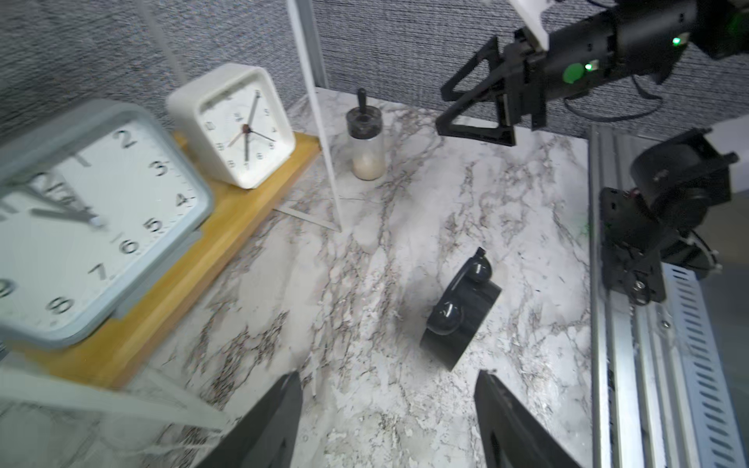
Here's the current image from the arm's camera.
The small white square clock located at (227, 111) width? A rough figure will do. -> My estimate is 9cm.
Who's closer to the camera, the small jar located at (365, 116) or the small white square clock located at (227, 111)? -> The small white square clock is nearer the lens.
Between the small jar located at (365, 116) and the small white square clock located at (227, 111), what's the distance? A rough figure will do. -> My estimate is 25cm.
